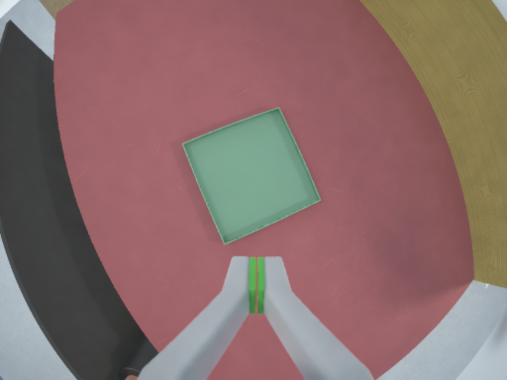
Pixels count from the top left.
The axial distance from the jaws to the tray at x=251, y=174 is 31.1 cm.
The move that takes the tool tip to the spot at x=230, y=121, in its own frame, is 5.2 cm left, 3.2 cm up and 35.5 cm forward.
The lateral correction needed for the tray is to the left.
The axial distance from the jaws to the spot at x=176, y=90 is 37.2 cm.
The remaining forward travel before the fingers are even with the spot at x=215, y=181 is 29.7 cm.
